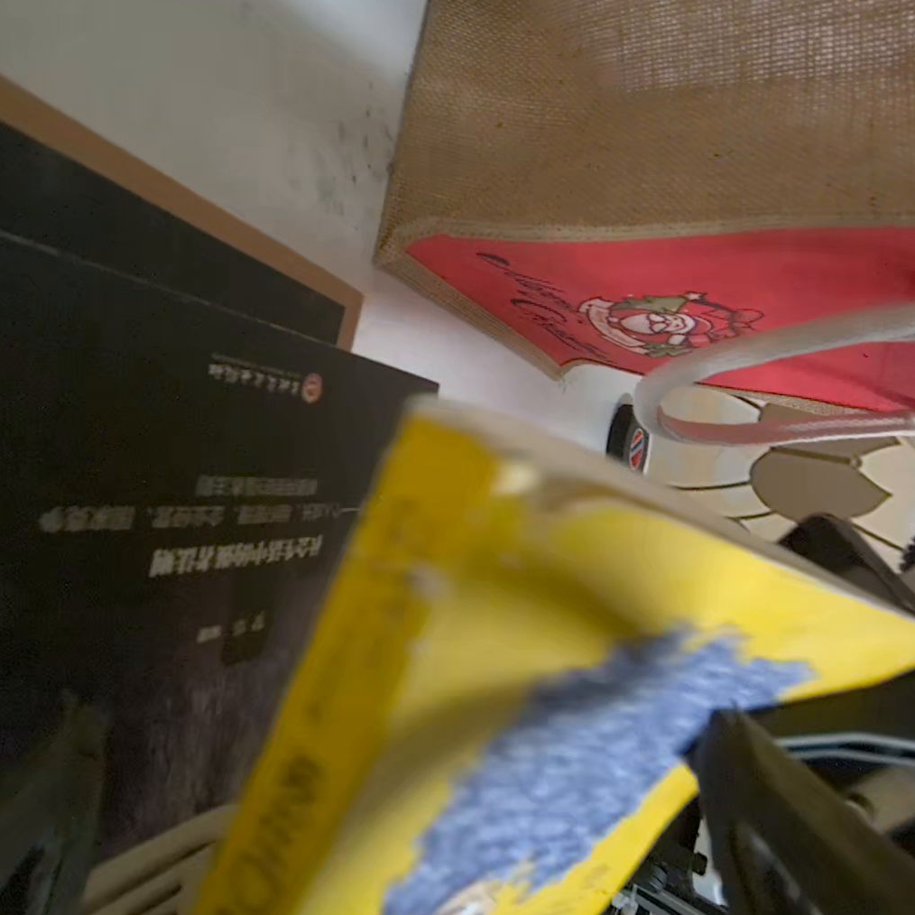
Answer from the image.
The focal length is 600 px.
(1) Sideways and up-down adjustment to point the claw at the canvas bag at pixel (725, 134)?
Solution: Move the gripper 5.1 inches right and 2.6 inches up.
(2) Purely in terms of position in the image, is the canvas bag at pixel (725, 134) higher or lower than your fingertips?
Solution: In the image, the canvas bag at pixel (725, 134) appears higher than the fingertips.
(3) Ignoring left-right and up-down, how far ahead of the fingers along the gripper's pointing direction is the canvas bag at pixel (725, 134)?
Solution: About 7.8 inches.
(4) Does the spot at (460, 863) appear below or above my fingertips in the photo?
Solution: The spot at (460, 863) appears below the fingertips in the photo.
